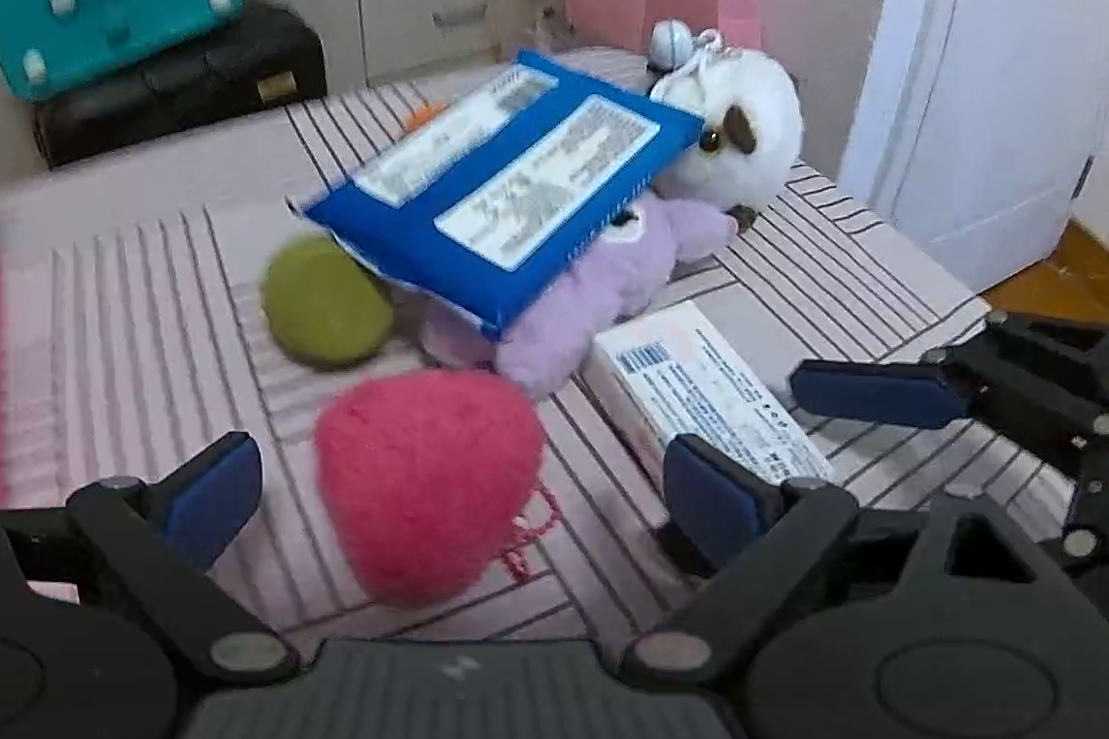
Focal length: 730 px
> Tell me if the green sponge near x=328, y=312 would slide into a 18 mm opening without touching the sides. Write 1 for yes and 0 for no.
0
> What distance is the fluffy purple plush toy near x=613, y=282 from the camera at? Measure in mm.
234 mm.
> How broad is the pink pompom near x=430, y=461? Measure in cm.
5.3 cm.
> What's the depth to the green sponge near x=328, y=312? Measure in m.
0.219 m.
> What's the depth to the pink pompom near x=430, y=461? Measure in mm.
166 mm.
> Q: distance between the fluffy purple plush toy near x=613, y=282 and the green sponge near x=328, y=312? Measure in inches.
3.6 in.
